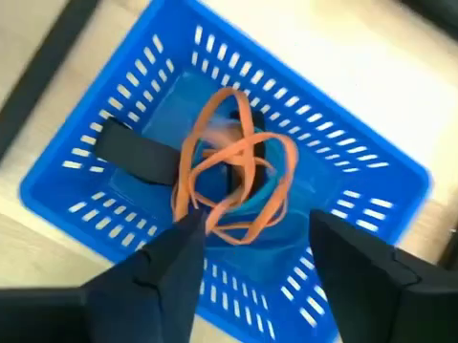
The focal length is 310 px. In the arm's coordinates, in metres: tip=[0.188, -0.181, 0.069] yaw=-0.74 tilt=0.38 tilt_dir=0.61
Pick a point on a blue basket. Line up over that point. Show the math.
Blue basket: at (185, 55)
Spot straight below the gripper: (241, 206)
Gap right in the image ≈ -0.031 m
Gap up in the image ≈ 0.083 m
Image right, in the arm's axes = (cos(yaw), sin(yaw)) = (cos(-0.74), sin(-0.74)) = (0.738, -0.674)
Image up, in the arm's axes = (-sin(yaw), cos(yaw)) = (0.674, 0.738)
Move = gap right × image right + gap up × image up = -0.031 × (0.738, -0.674) + 0.083 × (0.674, 0.738) = (0.033, 0.082) m
Goal = tip + move = (0.188, -0.181) + (0.033, 0.082) = (0.221, -0.099) m
Length of the move = √(0.033² + 0.082²) = 0.088 m
Already lined up (within 0.02 m)? 0.088 ≥ 0.02, so no
